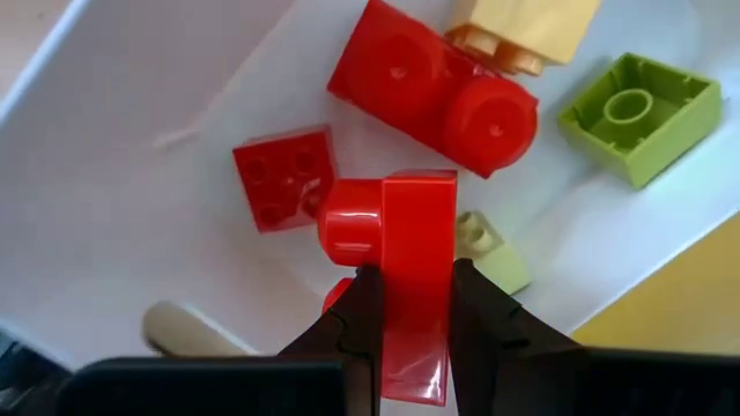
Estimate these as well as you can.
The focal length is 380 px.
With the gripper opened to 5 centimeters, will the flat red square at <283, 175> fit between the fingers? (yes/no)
Yes
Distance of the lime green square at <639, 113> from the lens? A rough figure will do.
12 centimeters
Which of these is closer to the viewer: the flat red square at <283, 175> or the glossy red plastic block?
The glossy red plastic block
